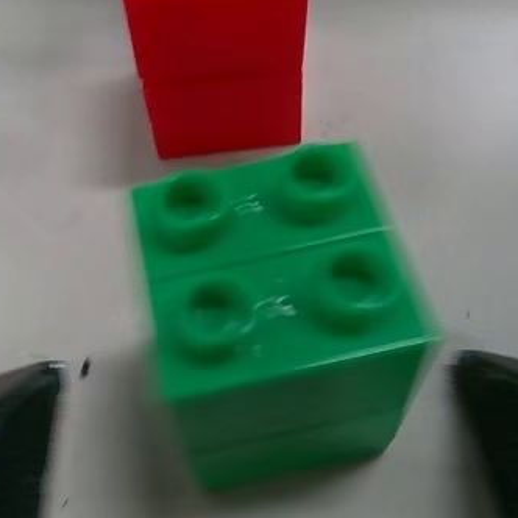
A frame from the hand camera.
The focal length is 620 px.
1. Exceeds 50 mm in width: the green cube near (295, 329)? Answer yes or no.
no
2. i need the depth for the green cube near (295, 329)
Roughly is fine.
The green cube near (295, 329) sits 7 cm from the camera.
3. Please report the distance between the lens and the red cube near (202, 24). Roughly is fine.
The estimated depth of the red cube near (202, 24) from the camera is 10 cm.
